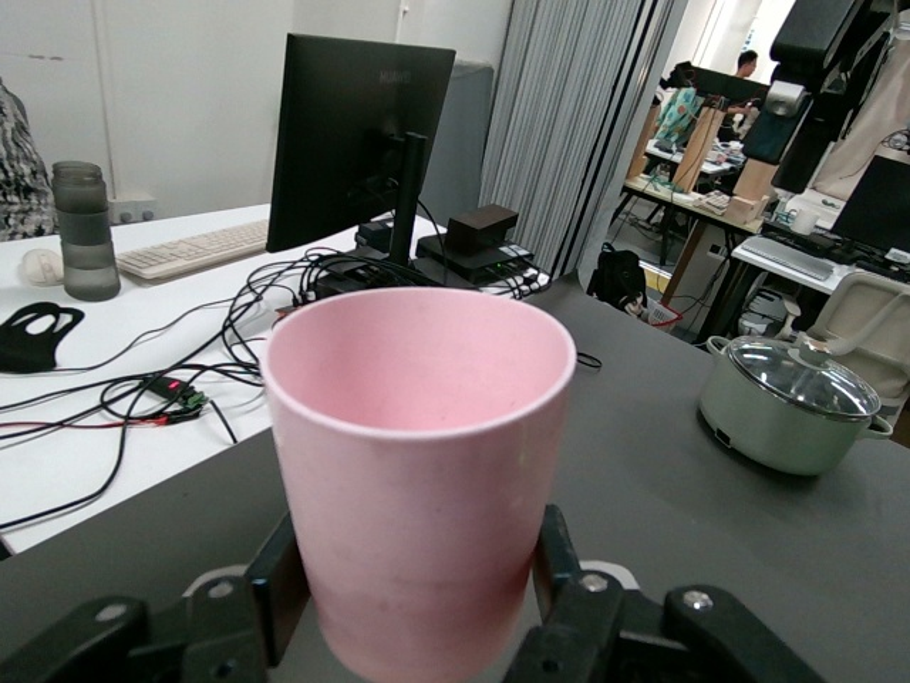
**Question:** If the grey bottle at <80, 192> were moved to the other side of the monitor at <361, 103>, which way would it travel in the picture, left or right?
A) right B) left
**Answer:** A) right

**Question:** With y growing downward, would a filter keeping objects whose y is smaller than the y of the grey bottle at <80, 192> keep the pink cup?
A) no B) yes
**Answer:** A) no

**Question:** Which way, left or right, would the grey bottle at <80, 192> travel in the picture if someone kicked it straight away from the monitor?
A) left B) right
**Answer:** A) left

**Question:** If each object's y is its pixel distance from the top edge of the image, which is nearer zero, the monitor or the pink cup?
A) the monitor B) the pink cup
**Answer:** A) the monitor

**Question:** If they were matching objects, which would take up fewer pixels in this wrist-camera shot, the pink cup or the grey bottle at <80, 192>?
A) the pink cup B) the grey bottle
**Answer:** B) the grey bottle

